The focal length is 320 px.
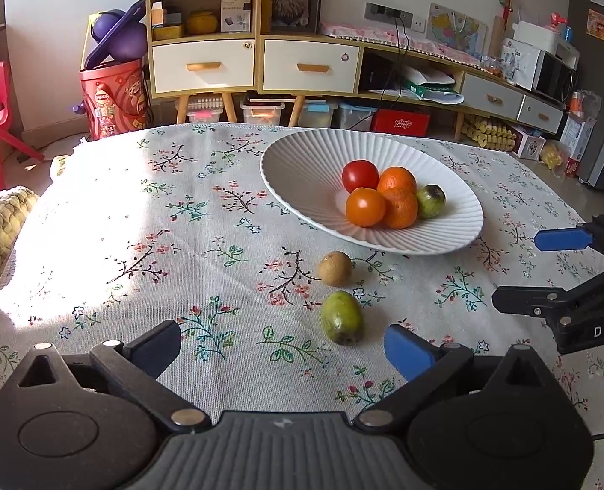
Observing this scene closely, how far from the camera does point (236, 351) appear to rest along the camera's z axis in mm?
180

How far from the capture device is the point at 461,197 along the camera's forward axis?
0.289 meters

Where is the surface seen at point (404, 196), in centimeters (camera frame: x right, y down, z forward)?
(8.7, -4.1, 25.9)

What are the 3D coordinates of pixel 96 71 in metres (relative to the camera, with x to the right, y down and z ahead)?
(-0.715, -0.624, 0.827)

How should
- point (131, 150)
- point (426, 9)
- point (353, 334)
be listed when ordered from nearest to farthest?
point (353, 334) < point (131, 150) < point (426, 9)

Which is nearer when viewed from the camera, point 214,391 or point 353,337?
point 214,391

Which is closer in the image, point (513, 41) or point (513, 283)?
point (513, 283)

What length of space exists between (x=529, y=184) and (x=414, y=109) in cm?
103.7

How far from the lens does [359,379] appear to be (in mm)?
176

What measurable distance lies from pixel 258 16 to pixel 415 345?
115.2cm

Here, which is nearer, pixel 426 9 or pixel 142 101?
pixel 142 101

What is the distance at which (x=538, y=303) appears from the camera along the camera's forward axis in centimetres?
14.7

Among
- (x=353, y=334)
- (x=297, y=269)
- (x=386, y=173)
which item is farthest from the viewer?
(x=386, y=173)

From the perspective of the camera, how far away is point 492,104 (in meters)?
1.296

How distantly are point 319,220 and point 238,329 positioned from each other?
9.5 cm

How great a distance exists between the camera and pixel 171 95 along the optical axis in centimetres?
99.7

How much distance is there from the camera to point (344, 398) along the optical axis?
0.165 metres

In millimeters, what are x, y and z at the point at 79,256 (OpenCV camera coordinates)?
(-179, 9, 213)

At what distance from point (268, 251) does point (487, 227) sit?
250 millimetres

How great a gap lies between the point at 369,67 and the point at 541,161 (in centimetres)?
135.3

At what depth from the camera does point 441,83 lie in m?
1.228

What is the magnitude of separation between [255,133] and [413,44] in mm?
1129

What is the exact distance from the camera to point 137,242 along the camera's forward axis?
236 mm
